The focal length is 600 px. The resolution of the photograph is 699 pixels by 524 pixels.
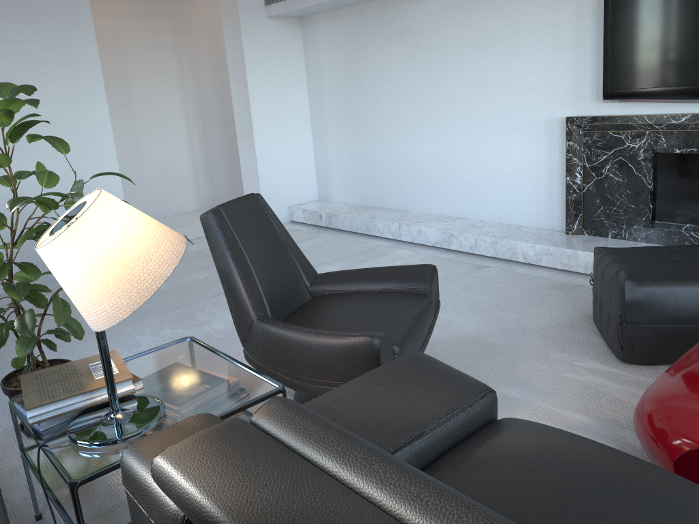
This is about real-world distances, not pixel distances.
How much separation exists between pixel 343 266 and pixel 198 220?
8.65 ft

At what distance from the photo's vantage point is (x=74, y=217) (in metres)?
1.40

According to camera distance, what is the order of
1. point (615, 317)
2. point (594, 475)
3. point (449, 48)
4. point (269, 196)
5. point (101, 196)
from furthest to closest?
point (269, 196), point (449, 48), point (615, 317), point (101, 196), point (594, 475)

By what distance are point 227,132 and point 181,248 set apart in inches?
230

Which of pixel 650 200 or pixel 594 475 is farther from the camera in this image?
pixel 650 200

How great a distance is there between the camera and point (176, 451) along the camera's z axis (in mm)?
1074

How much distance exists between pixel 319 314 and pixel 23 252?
2997mm

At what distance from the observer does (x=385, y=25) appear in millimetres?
4898

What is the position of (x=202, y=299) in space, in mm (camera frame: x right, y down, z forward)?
(-912, 385, 3749)

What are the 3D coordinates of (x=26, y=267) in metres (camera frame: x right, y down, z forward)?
(-1.17, 0.11, 2.19)

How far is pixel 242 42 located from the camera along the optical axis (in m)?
5.31

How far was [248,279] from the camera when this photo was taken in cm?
226

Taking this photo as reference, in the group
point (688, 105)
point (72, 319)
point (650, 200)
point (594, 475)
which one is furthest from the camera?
point (650, 200)

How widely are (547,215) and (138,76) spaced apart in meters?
4.46

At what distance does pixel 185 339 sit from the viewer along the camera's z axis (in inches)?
83.1

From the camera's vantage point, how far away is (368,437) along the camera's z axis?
1.42 meters

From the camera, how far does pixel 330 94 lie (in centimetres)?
559

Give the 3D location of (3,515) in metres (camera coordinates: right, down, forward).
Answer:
(-0.41, 0.33, 0.72)

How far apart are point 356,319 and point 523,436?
3.00 ft

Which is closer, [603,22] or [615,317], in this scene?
[615,317]

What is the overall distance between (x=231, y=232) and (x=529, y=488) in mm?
1429

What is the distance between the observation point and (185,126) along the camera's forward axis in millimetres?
6751
